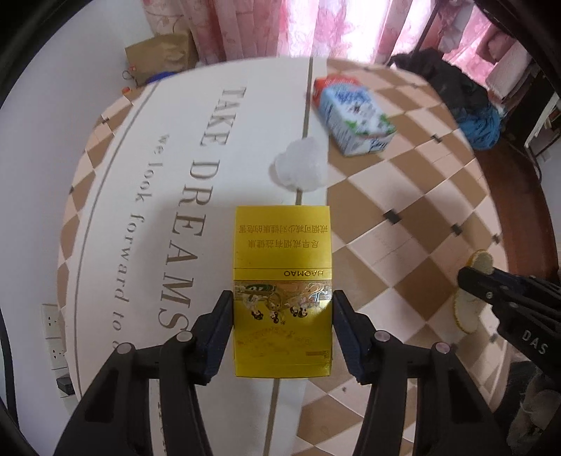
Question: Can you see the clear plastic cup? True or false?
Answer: False

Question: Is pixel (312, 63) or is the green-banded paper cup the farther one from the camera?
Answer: Green-banded paper cup not found

